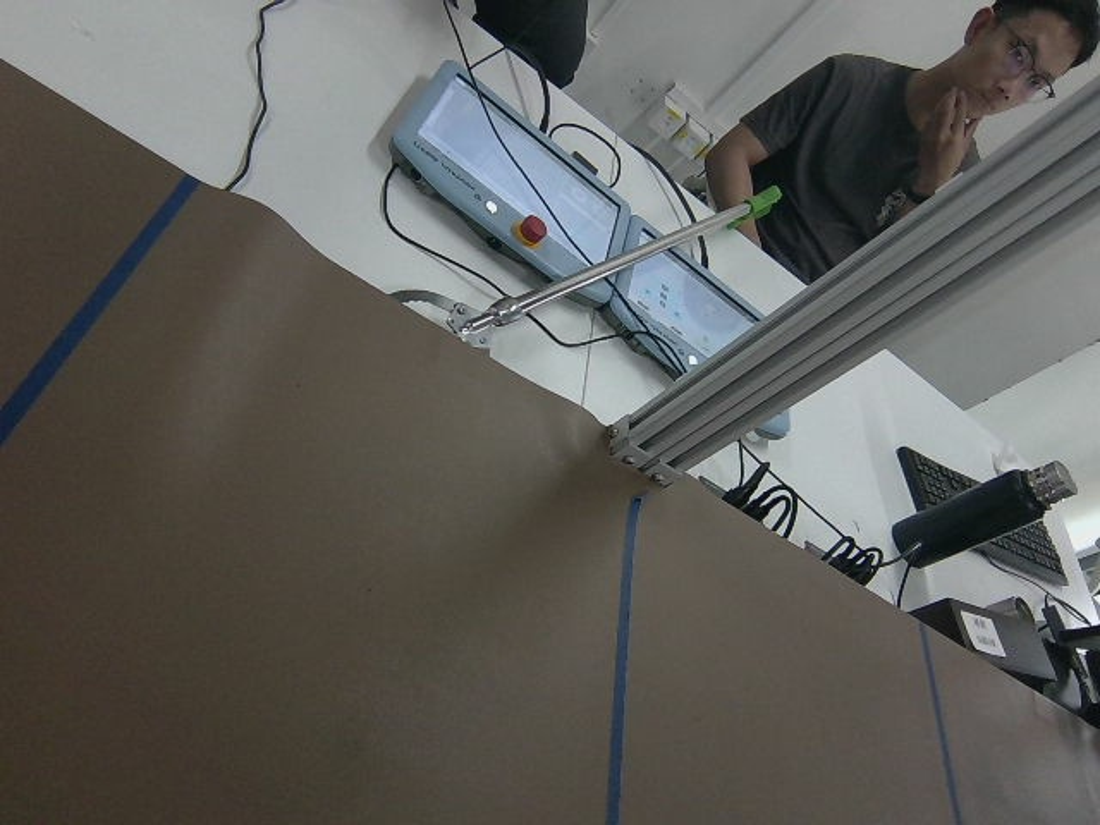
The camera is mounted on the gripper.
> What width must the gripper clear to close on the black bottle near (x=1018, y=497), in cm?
6.7 cm
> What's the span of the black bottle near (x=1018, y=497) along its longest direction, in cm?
22.6 cm
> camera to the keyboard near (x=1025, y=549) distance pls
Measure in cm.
133.6 cm
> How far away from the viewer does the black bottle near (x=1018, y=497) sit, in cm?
100.0 cm
